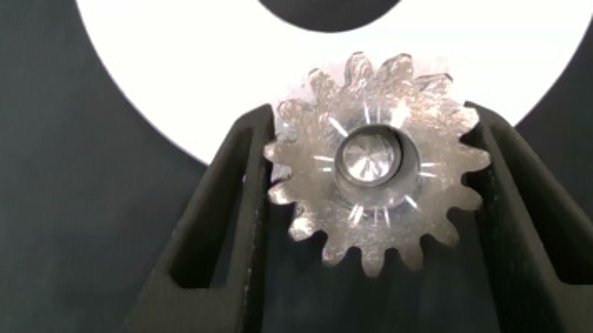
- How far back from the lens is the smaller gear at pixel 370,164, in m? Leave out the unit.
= 0.105
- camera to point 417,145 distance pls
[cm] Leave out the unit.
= 9.9
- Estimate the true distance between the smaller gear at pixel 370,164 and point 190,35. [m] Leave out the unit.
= 0.068
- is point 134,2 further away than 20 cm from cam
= No.
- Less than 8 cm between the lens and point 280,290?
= No.
